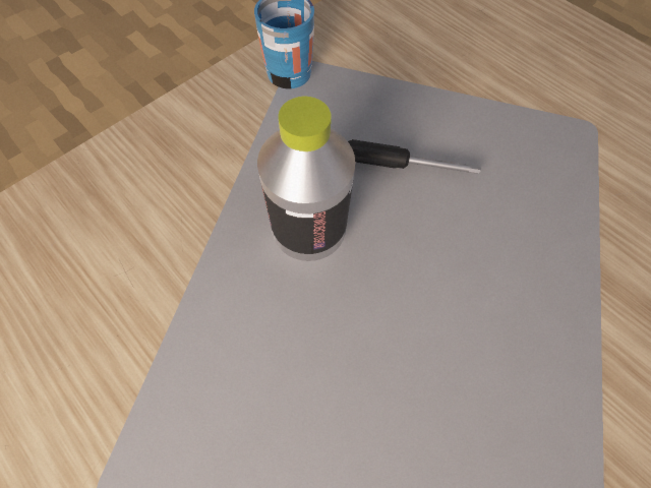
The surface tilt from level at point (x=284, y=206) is 90°.
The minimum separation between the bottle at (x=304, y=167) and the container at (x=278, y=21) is 12.9 centimetres.
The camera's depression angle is 65°.
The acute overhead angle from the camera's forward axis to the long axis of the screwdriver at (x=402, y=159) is 82°.
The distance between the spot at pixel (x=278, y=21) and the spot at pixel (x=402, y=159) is 19.1 centimetres.
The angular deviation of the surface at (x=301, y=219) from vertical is 0°.
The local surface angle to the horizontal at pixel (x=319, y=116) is 0°.
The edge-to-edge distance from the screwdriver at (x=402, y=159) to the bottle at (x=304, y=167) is 4.3 centimetres.
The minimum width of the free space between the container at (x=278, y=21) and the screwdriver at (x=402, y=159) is 9.4 centimetres.
